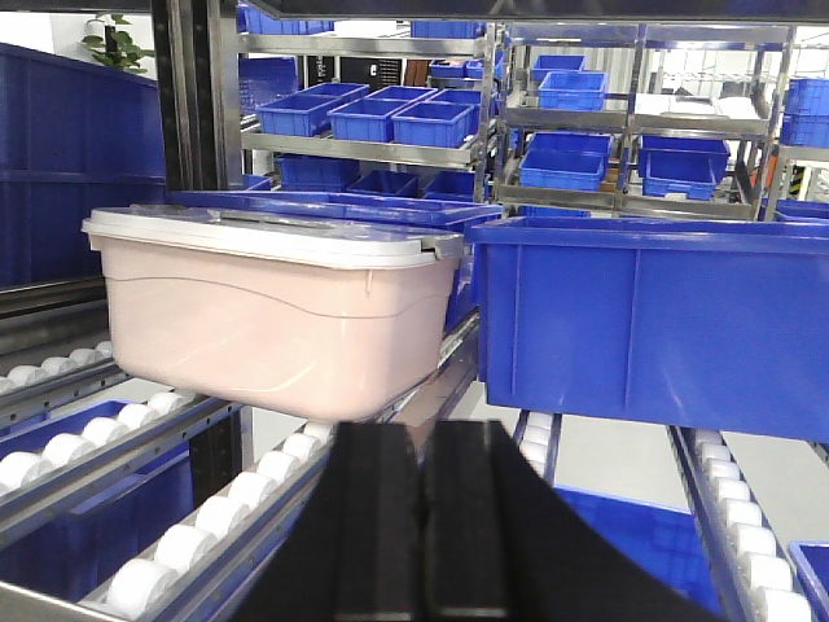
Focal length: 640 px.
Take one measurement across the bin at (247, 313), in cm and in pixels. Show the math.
Real span ≈ 30.2 cm
Edges: (107, 300), (441, 331)
Span in pixels = √((441 − 107)² + (331 − 300)²) = 335 px
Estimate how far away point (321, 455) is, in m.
0.492
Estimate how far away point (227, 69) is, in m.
0.878
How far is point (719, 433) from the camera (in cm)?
58.2
